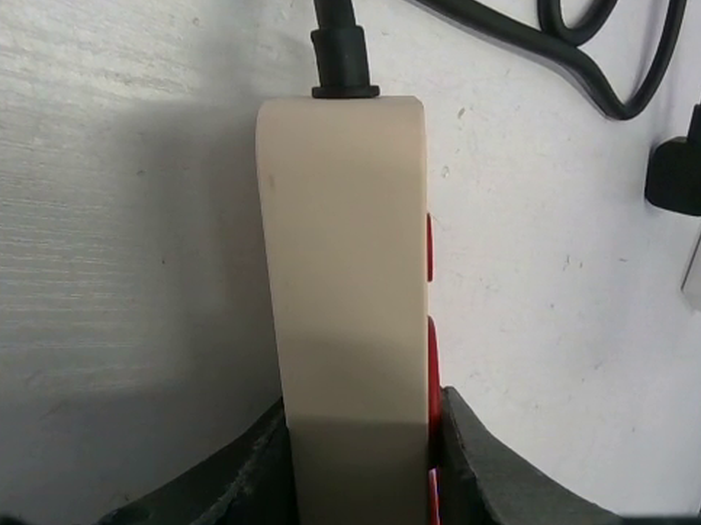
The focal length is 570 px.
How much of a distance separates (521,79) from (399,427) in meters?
0.137

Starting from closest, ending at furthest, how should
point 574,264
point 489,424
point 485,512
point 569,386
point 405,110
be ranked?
point 485,512 < point 405,110 < point 489,424 < point 574,264 < point 569,386

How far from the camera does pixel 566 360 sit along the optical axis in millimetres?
262

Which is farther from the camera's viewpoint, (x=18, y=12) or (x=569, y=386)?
(x=569, y=386)

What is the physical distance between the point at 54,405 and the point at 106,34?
7.0cm

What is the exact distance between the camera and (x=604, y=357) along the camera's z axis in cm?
29.2

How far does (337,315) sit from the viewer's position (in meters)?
0.100

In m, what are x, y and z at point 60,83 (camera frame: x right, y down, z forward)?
(-0.050, -0.031, 0.104)

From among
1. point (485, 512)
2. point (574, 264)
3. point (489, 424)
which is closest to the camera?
point (485, 512)

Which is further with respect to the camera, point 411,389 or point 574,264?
point 574,264

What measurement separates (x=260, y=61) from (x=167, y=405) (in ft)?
0.257

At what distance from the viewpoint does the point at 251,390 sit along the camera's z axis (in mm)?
142

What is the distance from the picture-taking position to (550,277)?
23.4 cm

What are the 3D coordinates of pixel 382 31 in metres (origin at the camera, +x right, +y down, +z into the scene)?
(0.009, -0.059, 0.149)

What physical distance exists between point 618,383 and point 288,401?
27.3 centimetres

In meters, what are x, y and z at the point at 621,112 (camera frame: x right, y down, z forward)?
(0.118, -0.065, 0.239)

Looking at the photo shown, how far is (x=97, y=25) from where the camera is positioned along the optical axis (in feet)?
0.349

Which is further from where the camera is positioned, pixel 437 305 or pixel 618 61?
pixel 618 61

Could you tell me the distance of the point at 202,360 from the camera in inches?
5.19

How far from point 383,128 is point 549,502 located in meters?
0.061

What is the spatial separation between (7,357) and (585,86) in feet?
0.693

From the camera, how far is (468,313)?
0.653ft

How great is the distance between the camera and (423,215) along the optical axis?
9.4cm
